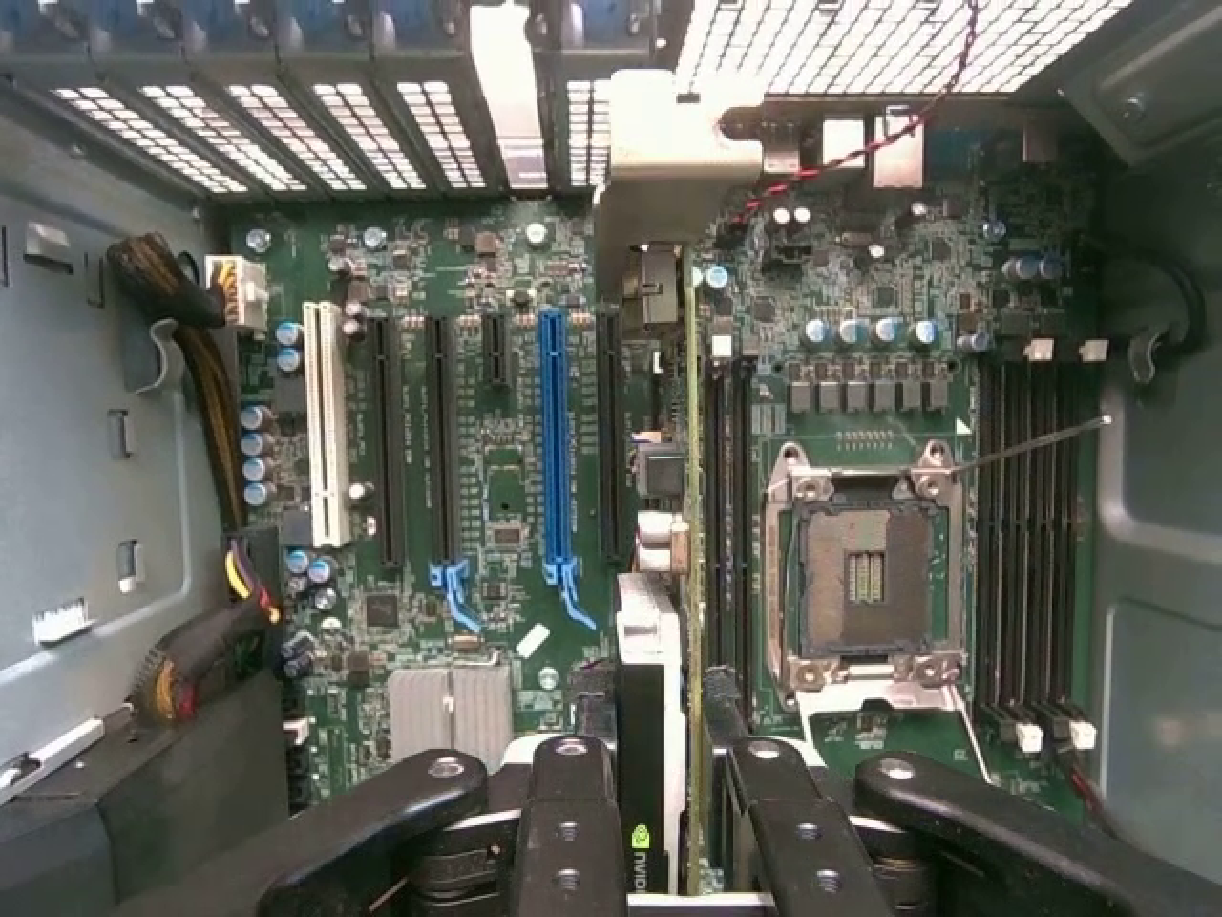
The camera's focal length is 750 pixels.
the CPU socket near [863, 543] depth (from camera) = 28 cm.
3D dist the CPU socket near [863, 543] to the motherboard near [464, 444] = 15 cm.
object width the CPU socket near [863, 543] = 8 cm.
